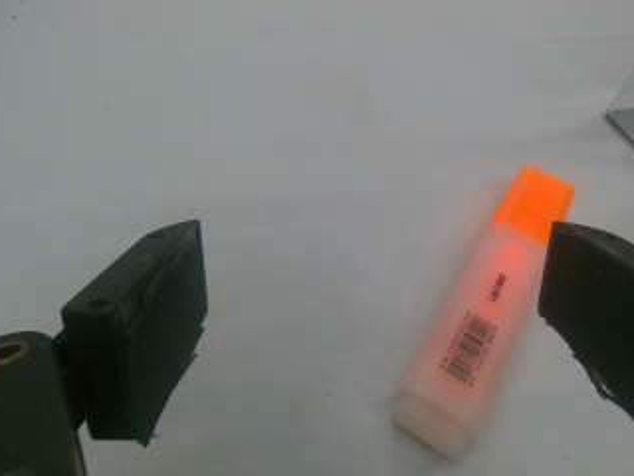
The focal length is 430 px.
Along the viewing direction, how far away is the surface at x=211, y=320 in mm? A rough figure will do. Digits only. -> 147
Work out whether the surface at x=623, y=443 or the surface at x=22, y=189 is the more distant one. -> surface at x=22, y=189
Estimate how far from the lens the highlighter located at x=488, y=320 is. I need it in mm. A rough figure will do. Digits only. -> 136
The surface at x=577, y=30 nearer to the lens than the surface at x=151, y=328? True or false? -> false
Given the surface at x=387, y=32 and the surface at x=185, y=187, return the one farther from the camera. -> surface at x=387, y=32
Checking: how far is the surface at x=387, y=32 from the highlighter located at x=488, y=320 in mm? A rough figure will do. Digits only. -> 205
